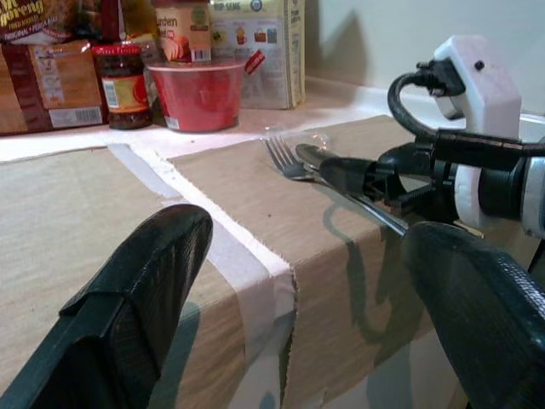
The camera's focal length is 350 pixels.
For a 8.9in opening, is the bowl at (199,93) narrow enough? yes
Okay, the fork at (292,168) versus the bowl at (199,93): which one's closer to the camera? the fork
